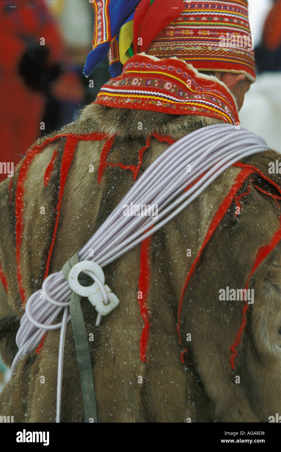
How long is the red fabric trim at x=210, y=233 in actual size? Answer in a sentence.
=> At full length, the red fabric trim at x=210, y=233 measures close to 343 millimetres.
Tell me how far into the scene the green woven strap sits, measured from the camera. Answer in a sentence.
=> The green woven strap has a depth from the camera of 1090 millimetres.
